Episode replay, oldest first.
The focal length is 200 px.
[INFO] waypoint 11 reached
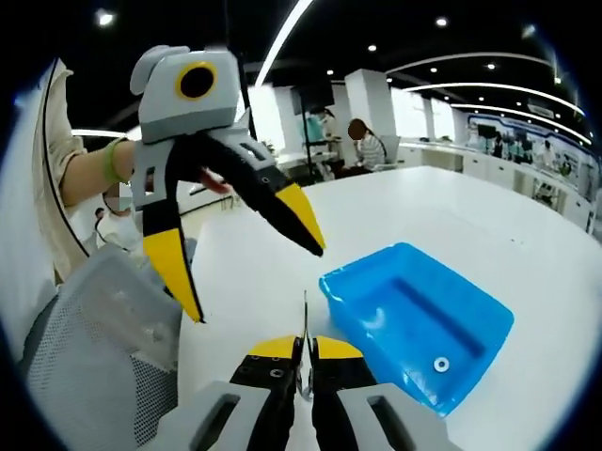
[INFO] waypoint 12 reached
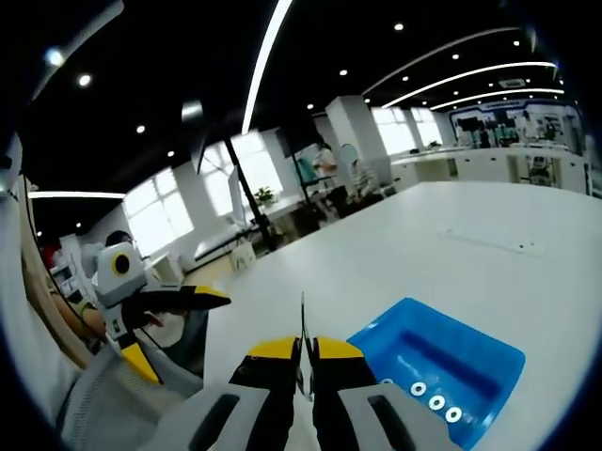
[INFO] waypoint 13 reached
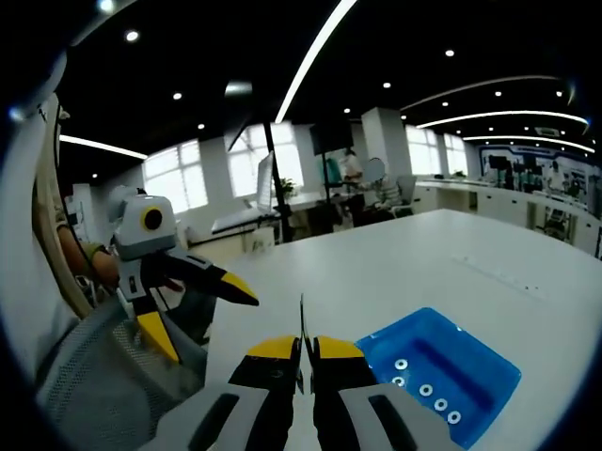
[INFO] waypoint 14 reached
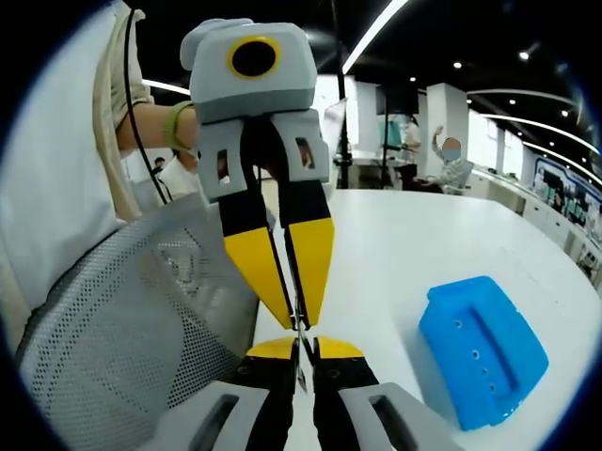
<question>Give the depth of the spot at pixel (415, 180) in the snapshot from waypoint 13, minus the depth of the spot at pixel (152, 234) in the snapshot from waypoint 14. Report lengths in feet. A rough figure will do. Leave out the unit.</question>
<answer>6</answer>
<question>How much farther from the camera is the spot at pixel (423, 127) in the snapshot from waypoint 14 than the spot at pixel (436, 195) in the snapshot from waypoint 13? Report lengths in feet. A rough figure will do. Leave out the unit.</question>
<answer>3</answer>
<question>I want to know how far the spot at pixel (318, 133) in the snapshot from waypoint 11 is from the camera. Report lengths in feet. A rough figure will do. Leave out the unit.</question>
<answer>5</answer>
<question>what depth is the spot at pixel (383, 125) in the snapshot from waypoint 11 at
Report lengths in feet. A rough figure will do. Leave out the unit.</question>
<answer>10</answer>
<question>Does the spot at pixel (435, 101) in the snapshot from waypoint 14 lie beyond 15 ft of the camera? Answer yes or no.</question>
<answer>no</answer>
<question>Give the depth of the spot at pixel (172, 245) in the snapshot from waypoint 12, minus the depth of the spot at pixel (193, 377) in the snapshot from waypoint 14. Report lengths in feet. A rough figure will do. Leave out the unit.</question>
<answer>12</answer>
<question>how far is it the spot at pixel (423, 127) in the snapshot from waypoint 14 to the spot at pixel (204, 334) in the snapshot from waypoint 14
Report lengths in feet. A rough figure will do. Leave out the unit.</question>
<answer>16</answer>
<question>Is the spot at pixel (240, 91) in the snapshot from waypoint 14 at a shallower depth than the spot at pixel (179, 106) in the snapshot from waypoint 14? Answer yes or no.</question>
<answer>yes</answer>
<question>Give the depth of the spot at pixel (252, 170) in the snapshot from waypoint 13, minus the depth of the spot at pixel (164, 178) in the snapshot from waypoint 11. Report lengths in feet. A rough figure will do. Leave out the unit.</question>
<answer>13</answer>
